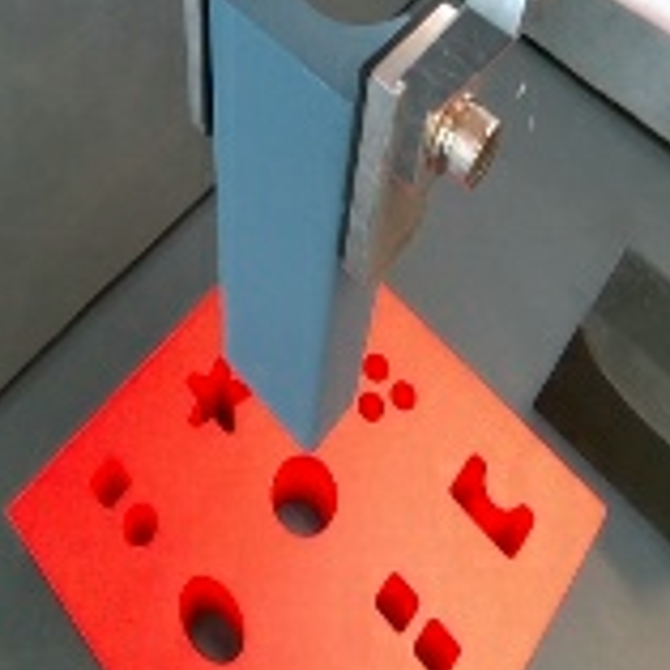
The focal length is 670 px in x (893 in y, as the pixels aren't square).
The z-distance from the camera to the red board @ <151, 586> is 0.328 m.
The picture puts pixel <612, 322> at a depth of 0.484 m.
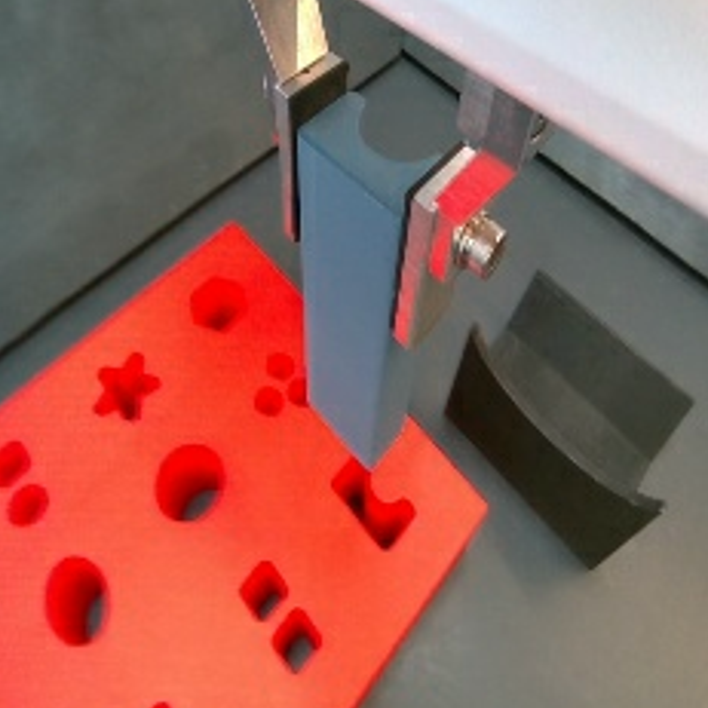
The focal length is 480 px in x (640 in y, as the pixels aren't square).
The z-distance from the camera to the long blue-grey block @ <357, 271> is 0.135 m.
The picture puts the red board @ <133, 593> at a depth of 0.231 m.
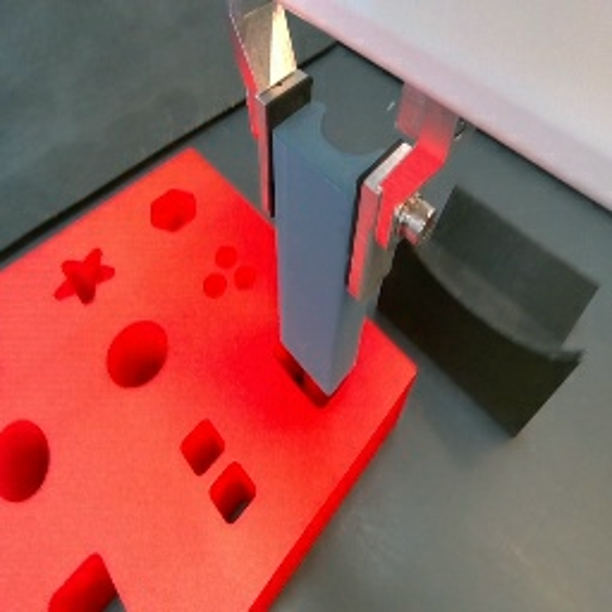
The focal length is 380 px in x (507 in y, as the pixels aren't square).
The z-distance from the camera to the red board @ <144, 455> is 0.190 m.
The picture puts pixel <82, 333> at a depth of 0.224 m.
